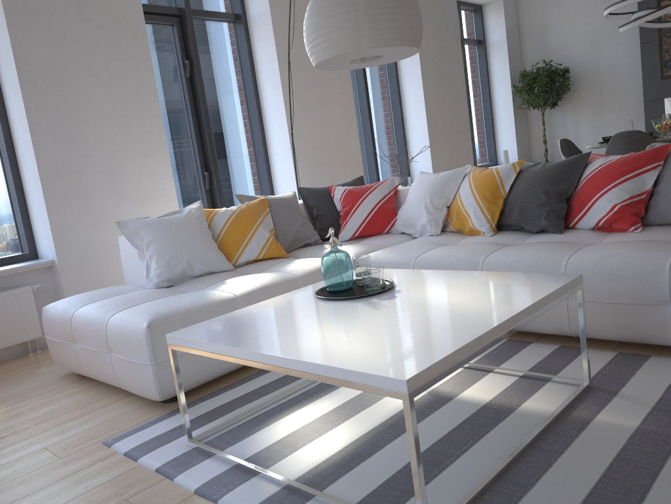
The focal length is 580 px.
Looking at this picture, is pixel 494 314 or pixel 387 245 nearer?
pixel 494 314

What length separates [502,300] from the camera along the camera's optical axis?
193 centimetres

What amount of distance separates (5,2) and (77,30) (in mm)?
462

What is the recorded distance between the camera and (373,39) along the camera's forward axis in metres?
2.66

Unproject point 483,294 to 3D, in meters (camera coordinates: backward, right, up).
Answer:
(-2.04, 0.52, -0.15)

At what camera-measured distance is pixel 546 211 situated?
3153 mm

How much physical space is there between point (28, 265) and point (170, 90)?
203cm

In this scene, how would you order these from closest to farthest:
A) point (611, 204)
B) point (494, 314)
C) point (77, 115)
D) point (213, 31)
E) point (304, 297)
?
point (494, 314)
point (304, 297)
point (611, 204)
point (77, 115)
point (213, 31)

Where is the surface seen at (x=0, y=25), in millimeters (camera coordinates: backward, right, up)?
(-3815, -2196, 1482)

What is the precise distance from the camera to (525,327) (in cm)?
276

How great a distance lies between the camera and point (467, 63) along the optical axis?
8.67 meters

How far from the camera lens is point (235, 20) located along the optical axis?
18.2ft

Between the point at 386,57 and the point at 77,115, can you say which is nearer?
the point at 386,57

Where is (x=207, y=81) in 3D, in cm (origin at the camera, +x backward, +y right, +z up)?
(-539, -119, 158)

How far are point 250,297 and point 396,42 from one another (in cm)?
140

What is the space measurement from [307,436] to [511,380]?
2.82 feet

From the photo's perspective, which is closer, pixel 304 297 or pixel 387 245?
pixel 304 297

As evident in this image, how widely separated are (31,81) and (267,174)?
2.35m

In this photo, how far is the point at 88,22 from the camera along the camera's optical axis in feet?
13.5

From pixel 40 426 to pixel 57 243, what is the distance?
1710 mm

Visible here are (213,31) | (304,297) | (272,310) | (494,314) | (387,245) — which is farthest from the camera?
(213,31)

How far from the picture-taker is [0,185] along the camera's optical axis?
414cm

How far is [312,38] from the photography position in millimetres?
2781
